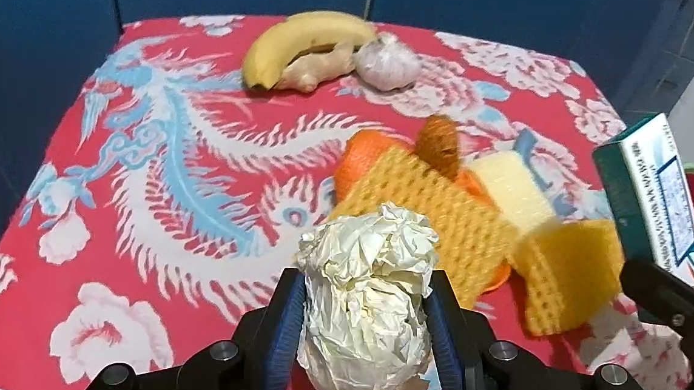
[request] In terms of the image's left and right, which way does the orange peel at x=437, y=138 go to reach the banana at x=303, y=41?
(A) left
(B) right
[reply] (A)
[request] What depth direction, closer to the camera or farther from it, takes the garlic bulb at x=385, y=58 to the orange peel at x=437, y=138?
(A) closer
(B) farther
[reply] (A)
[request] Fingers open to 0.02 meters. Is the garlic bulb at x=385, y=58 narrow enough for them?
(A) No
(B) Yes
[reply] (A)
[request] The crumpled white paper ball at x=366, y=313 stays put; to reach it, must the garlic bulb at x=385, y=58 move farther from the camera or closer to it?
(A) farther
(B) closer
[reply] (B)
